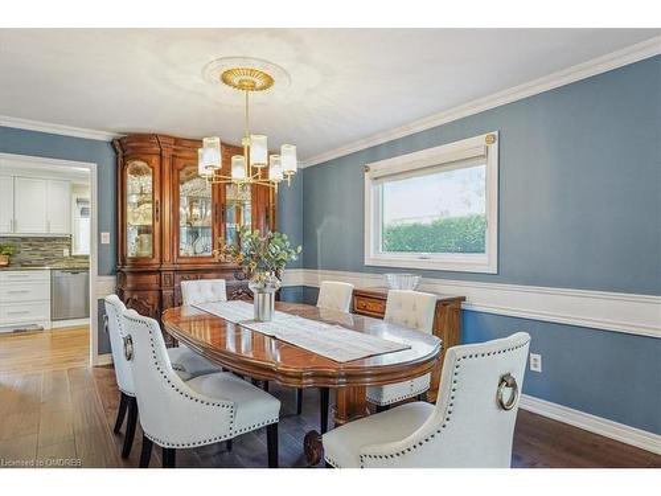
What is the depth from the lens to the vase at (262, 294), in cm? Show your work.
Edge pixels: (264, 272), (264, 322)
Actual size across the line of sight ≈ 30.5 cm
Size in pixels = 322 - 272 = 50 px
Focal length ≈ 410 px
Depth = focal length × actual size / size in pixels = 410 × 30.5 / 50 = 250.1 cm
